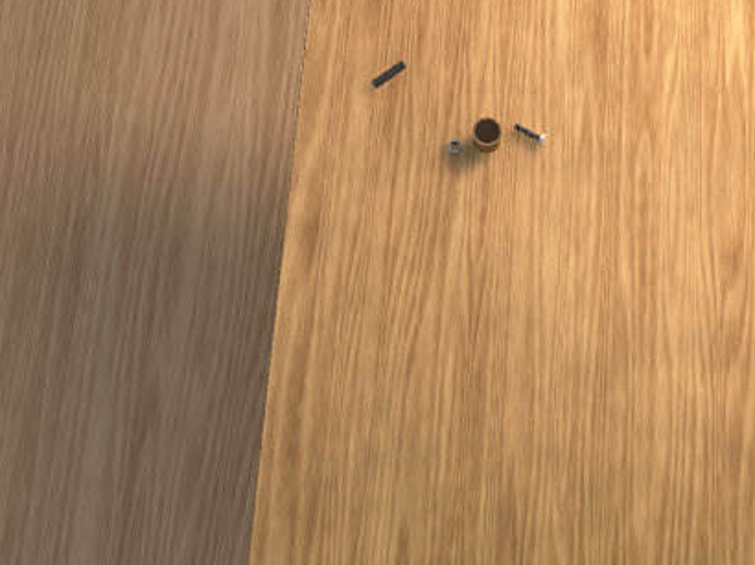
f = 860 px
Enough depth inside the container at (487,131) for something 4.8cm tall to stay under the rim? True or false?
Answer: false
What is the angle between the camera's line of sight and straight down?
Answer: roughly 13°
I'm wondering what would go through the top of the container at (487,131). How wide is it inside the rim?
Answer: roughly 3.0cm
